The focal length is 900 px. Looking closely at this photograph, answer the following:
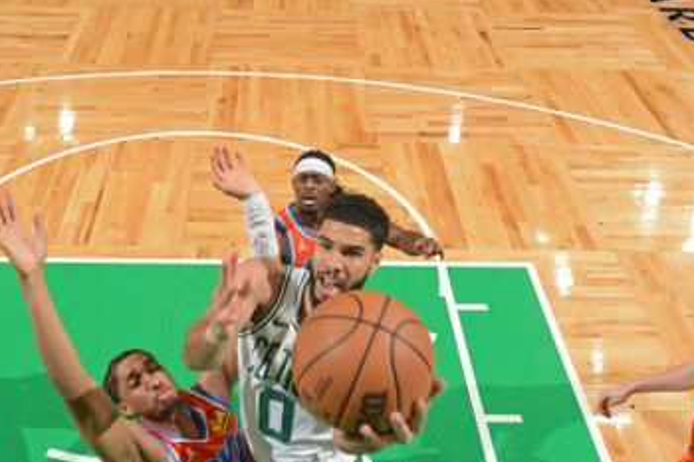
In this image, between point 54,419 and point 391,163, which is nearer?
point 54,419

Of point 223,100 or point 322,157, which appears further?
point 223,100

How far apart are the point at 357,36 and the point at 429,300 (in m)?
4.39

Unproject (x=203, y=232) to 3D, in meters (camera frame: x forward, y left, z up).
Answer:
(6.19, 1.00, -0.02)

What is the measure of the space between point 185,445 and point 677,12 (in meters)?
9.00

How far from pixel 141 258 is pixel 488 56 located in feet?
15.0

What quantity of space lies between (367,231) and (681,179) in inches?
193

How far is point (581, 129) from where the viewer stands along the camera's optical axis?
7.84 metres

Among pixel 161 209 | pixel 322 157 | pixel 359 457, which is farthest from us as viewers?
pixel 161 209

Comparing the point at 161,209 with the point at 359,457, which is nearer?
the point at 359,457

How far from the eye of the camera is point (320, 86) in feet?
27.1

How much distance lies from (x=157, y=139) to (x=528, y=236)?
119 inches

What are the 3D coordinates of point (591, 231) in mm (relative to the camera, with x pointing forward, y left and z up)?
(6517, -1699, -12)

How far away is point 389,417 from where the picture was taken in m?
2.48

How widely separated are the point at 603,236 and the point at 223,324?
456 centimetres

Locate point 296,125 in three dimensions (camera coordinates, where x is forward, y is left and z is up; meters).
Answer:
(7.56, 0.43, 0.86)

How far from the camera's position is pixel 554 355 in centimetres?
533

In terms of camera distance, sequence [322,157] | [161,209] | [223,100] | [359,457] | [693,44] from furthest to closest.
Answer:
[693,44], [223,100], [161,209], [322,157], [359,457]

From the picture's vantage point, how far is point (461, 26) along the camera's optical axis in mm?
9697

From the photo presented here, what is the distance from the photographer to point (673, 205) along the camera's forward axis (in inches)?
271

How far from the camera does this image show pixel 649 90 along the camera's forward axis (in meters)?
8.55

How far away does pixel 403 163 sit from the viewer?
716cm

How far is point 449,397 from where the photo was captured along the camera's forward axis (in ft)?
16.3
